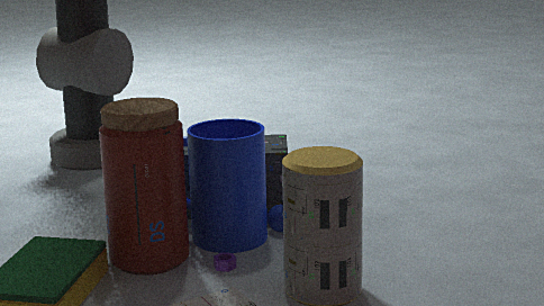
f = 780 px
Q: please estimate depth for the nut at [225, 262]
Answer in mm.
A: around 720 mm
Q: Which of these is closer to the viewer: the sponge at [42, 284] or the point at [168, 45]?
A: the sponge at [42, 284]
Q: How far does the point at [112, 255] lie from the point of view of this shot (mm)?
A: around 721 mm
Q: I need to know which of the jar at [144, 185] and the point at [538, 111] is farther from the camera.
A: the point at [538, 111]
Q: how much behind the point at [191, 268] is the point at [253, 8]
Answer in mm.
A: around 1848 mm
